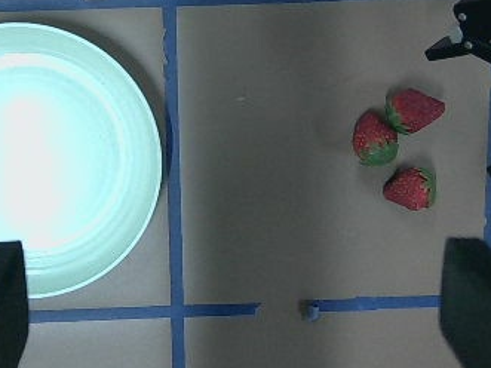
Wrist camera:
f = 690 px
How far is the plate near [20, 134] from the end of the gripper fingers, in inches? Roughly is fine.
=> 14 in
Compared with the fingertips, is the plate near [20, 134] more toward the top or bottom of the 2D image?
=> top
